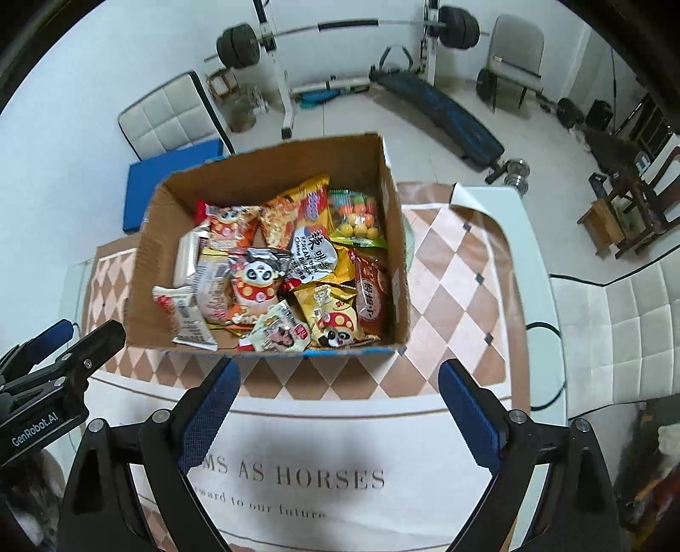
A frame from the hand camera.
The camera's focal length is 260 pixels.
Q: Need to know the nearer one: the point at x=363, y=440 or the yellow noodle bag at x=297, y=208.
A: The point at x=363, y=440, I think.
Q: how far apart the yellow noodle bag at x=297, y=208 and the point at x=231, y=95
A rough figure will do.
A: Roughly 163 cm.
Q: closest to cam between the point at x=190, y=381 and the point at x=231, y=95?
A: The point at x=190, y=381 is the nearer one.
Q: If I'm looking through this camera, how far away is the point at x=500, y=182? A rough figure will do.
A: 113 cm or so.
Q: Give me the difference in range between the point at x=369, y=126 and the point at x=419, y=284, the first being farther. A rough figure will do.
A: 106 cm more distance.
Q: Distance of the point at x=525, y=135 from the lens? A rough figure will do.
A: It's 124 cm away.
